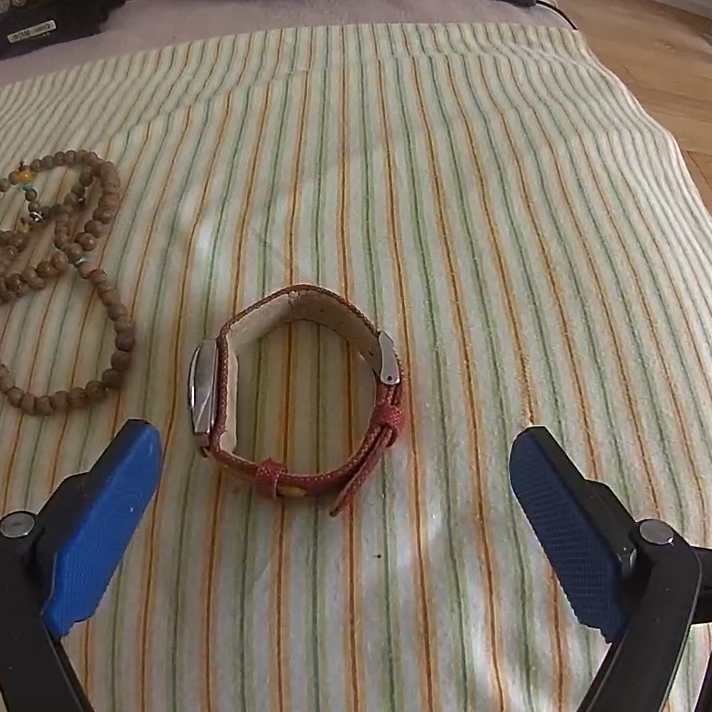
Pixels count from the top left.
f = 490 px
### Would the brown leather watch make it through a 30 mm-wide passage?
no

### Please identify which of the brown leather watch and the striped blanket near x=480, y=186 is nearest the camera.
the brown leather watch

